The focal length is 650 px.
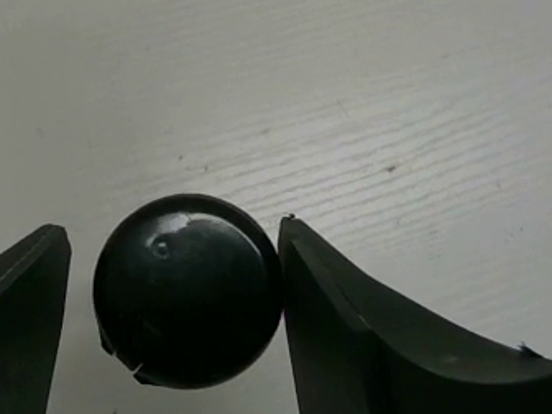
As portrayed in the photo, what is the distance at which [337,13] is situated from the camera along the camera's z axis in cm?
25.7

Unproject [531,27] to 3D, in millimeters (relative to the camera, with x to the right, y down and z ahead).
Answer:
(100, -71, 263)

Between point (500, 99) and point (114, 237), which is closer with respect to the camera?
point (114, 237)

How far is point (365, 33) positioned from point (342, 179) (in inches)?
2.35

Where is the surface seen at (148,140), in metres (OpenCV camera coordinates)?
(-0.049, -0.026, 0.245)

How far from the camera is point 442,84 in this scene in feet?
0.843

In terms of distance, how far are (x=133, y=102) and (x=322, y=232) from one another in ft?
0.287

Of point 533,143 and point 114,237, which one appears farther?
point 533,143

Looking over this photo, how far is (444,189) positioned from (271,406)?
10.2cm

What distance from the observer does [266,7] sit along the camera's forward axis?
0.255 m

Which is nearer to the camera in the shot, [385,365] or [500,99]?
[385,365]

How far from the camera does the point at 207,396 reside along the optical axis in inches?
9.28

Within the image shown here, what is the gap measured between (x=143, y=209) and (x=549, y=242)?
17.1cm

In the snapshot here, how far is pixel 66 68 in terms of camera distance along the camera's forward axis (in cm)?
24.5

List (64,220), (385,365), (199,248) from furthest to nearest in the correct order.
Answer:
(64,220)
(199,248)
(385,365)

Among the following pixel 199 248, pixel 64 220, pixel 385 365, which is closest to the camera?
pixel 385 365

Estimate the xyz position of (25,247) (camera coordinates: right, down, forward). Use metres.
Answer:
(-0.049, 0.008, 0.122)

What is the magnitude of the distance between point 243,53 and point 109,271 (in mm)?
140

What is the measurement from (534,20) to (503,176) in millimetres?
65

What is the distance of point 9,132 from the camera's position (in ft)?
0.789

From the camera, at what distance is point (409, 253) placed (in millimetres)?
248

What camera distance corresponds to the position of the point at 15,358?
104 mm

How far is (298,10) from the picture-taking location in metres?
0.256
